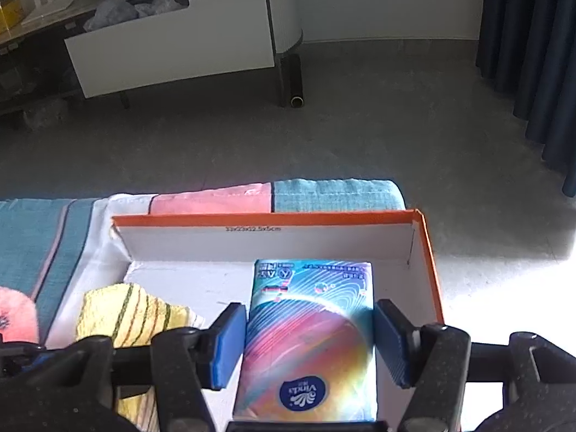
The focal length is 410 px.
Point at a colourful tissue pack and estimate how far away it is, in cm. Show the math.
Position in the image: (309, 337)
Endpoints: (246, 341), (373, 341)
Size in pixels = 373 - 246 = 127 px
True size ≈ 3.7 cm
Depth = focal length * true size / size in pixels = 410 * 3.7 / 127 = 11.9 cm
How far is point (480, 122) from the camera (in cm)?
112.1
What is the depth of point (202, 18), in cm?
95.7
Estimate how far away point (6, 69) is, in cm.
117.6
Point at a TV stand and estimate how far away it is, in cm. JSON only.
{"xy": [173, 41], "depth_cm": 99.8}
